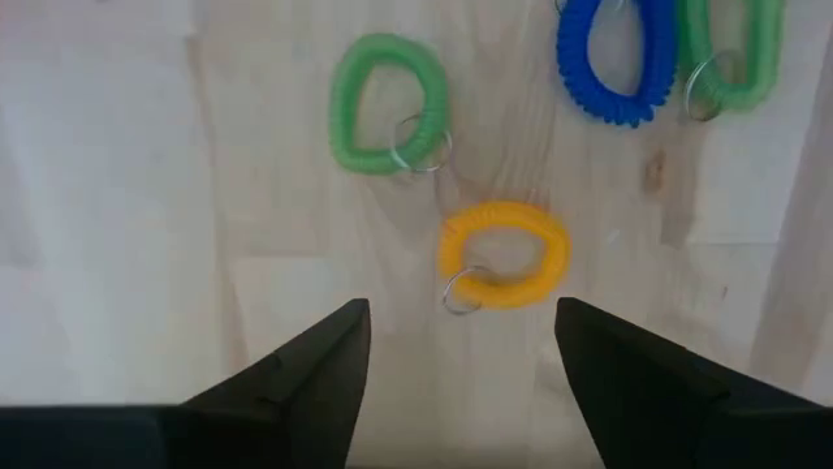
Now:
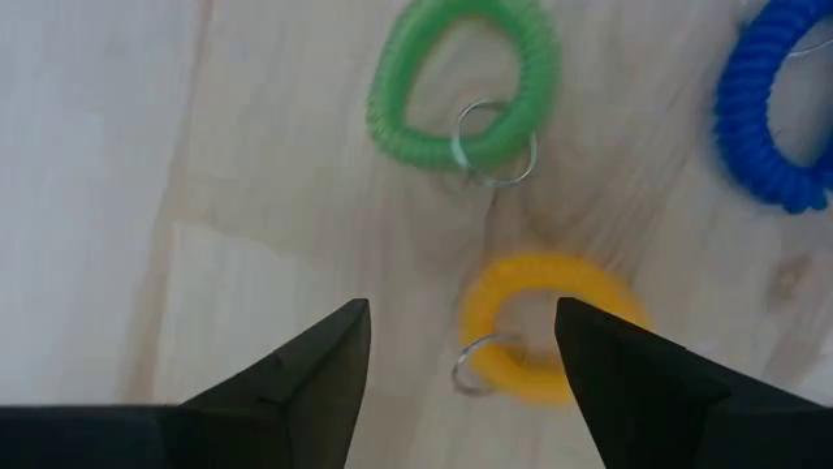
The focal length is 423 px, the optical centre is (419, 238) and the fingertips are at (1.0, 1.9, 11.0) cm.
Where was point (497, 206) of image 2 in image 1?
[439, 182]
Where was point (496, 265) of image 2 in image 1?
[449, 222]
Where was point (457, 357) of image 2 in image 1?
[443, 291]
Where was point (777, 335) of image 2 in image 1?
[660, 211]
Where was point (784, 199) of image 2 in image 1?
[626, 120]
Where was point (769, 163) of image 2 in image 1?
[604, 100]
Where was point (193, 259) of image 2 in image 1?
[247, 279]
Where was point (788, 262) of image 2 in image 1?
[650, 160]
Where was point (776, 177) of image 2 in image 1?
[612, 108]
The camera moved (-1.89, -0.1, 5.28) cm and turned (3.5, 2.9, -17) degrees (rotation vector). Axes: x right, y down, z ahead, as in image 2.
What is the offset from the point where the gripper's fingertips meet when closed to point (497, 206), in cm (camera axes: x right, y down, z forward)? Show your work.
In image 1: (439, 182)
Lens distortion: small
With the camera's turn undone = (439, 182) rotated by (-3.5, -2.9, 17) degrees = (429, 213)
Disparity in x = 429 - 497 = -68 px
Pixels from centre = 429 - 419 = 10 px
Depth = (focal length * move right - pixels from centre * move ahead) / disparity = (423 * (-1.89) - 10 * 5.28) / (-68) = (-799.47 - 52.8) / (-68) = -852.27 / (-68) = 12.5 cm
Right of the camera = (x - centre x) * depth / focal length = (497 - 419) * 12.5 / 423 = 2.3 cm
Down from the camera = (y - centre y) * depth / focal length = (206 - 238) * 12.5 / 423 = -0.9 cm
Offset = (right, down, depth) - fingertips = (2.3, -0.9, 12.5) - (1.0, 1.9, 11.0) = (1.3, -2.8, 1.5) cm
Is that point where the fingertips would close? no
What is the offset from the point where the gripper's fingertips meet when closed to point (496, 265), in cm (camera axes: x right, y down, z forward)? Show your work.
In image 1: (449, 222)
Lens distortion: small
With the camera's turn undone = (449, 222) rotated by (-3.5, -2.9, 17) degrees = (427, 254)
Disparity in x = 427 - 496 = -69 px
Pixels from centre = 427 - 419 = 8 px
Depth = (focal length * move right - pixels from centre * move ahead) / disparity = (423 * (-1.89) - 8 * 5.28) / (-69) = (-799.47 - 42.24) / (-69) = -841.71 / (-69) = 12.2 cm
Right of the camera = (x - centre x) * depth / focal length = (496 - 419) * 12.2 / 423 = 2.2 cm
Down from the camera = (y - centre y) * depth / focal length = (265 - 238) * 12.2 / 423 = 0.8 cm
Offset = (right, down, depth) - fingertips = (2.2, 0.8, 12.2) - (1.0, 1.9, 11.0) = (1.2, -1.1, 1.2) cm
Is that point where the fingertips would close? no
